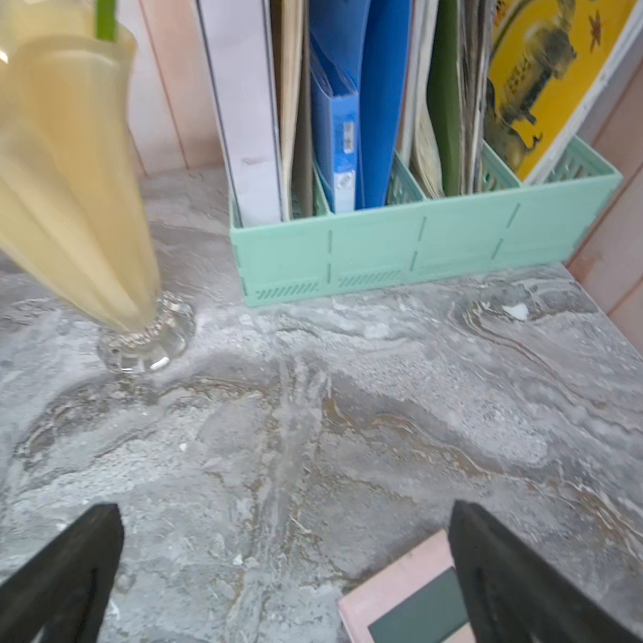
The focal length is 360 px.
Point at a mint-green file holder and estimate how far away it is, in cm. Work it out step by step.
Pixel: (417, 239)
Edges: (232, 246), (614, 189)
Apparent size = sqrt((614 - 232)^2 + (246 - 189)^2) = 386 px
Physical size: about 32.4 cm
Depth = focal length * physical size / apparent size = 360 * 32.4 / 386 = 30.2 cm
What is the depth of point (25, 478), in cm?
28.2
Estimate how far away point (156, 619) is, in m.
0.224
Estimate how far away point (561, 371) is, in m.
0.300
